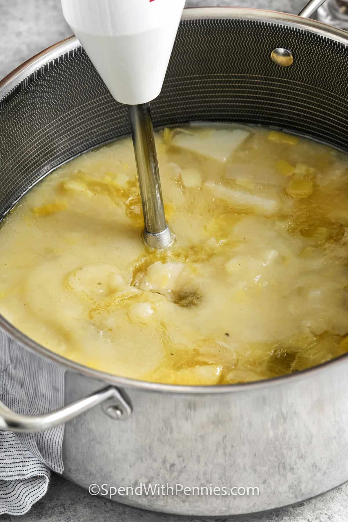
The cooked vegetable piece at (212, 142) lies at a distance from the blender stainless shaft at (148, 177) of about 13.2cm.
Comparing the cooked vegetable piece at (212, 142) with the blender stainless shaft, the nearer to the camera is the blender stainless shaft.
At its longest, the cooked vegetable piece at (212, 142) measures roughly 6.3cm.
